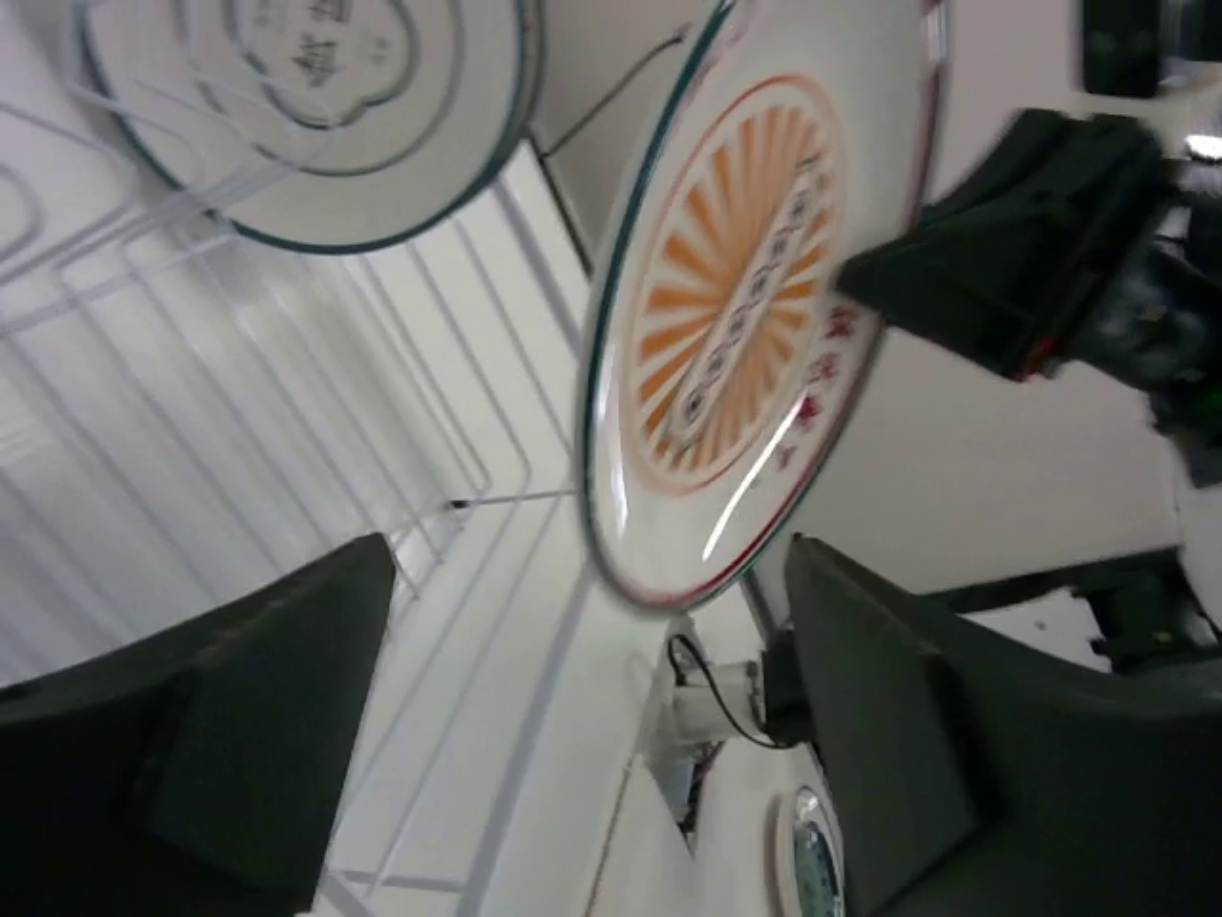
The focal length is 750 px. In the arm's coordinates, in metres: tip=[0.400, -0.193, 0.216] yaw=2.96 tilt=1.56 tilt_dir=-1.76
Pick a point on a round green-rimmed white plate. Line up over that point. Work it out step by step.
Round green-rimmed white plate: at (337, 123)
Where the gripper would land: (7, 739)
Offset right in the picture: about -0.030 m (measured parallel to the ground, though from here the point appears right of the landing spot)
Offset up in the picture: about 0.246 m
Picture right, in the arm's axes = (cos(yaw), sin(yaw)) = (cos(2.96), sin(2.96)) = (-0.984, 0.181)
Picture up, in the arm's axes = (-sin(yaw), cos(yaw)) = (-0.181, -0.984)
Move = offset right * picture right + offset up * picture up = -0.030 * (-0.984, 0.181) + 0.246 * (-0.181, -0.984) = (-0.015, -0.247) m
New position = tip + move = (0.400, -0.193) + (-0.015, -0.247) = (0.385, -0.440) m
Distance to move = sqrt((-0.015)^2 + (-0.247)^2) = 0.247 m
Lined up to begin with (within 0.02 m)? 0.247 >= 0.02, so no
